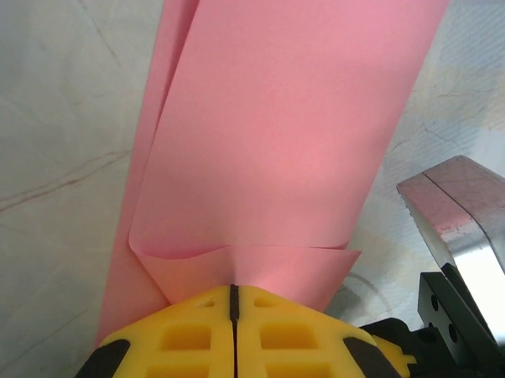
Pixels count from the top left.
[INFO] Up or down in image to aim the jaws at the sheet at (287, 127): up
[INFO] the sheet at (287, 127) left or right of hand: right
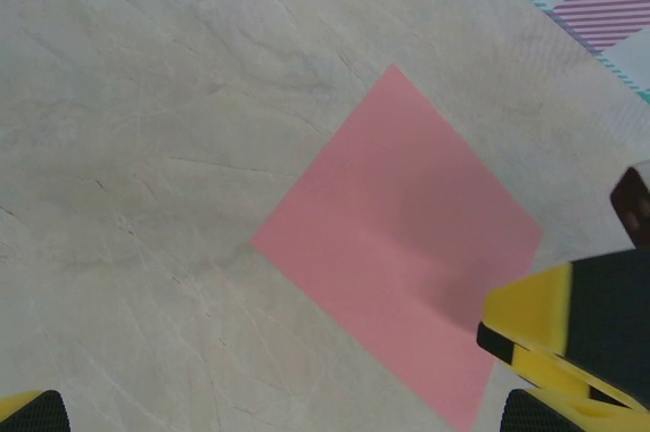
[INFO] the sheet at (400, 242) left or right of hand: right
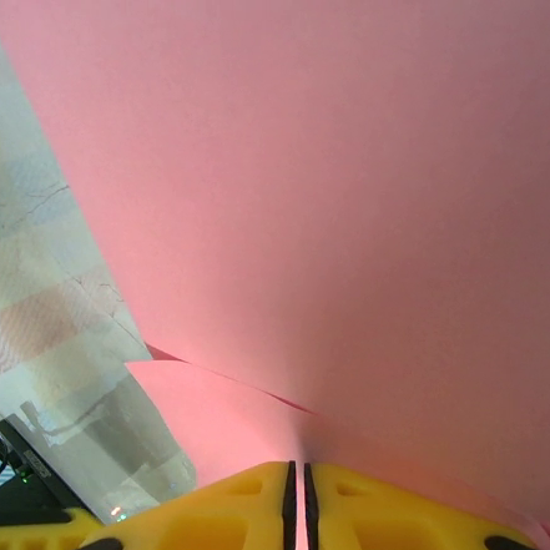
[INFO] the paper at (400, 225) left or right of hand: right
